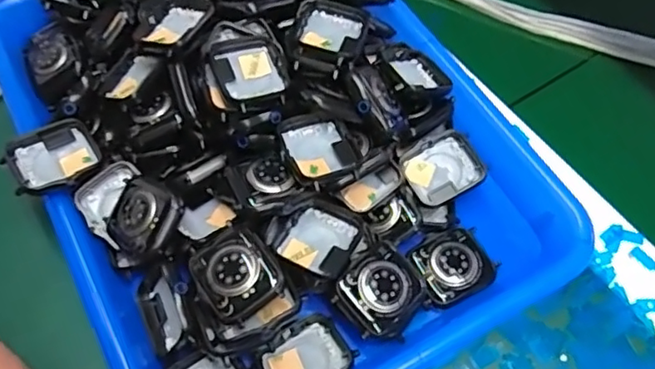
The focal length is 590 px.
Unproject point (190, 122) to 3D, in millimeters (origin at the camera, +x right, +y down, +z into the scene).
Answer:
(-75, -34, 323)

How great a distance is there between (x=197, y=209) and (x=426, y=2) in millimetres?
245

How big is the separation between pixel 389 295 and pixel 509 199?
0.332 ft

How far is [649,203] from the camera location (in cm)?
41.9

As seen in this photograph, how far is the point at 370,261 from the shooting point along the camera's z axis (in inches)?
11.47

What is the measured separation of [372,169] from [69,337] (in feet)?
0.618

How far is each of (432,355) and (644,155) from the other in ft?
0.789

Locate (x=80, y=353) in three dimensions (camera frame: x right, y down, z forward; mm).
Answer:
(-132, 90, 312)

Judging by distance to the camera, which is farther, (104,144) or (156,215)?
(104,144)

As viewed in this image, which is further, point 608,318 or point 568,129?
point 568,129

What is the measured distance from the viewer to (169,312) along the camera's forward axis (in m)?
0.302

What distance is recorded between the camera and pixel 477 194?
1.116 ft

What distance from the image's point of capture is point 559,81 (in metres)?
0.413

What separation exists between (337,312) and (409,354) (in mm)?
44

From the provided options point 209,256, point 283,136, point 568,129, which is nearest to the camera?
point 209,256

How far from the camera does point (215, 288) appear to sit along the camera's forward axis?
27.6 centimetres

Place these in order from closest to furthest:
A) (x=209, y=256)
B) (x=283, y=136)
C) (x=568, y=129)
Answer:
(x=209, y=256)
(x=283, y=136)
(x=568, y=129)

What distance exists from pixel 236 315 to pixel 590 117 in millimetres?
293

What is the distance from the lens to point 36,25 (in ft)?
1.264

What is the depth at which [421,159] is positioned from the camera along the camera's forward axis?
0.340 m

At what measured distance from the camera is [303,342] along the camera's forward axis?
0.983 feet

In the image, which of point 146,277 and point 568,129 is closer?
point 146,277

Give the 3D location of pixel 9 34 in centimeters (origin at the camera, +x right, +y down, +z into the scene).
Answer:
(-20.7, -9.8, 38.2)
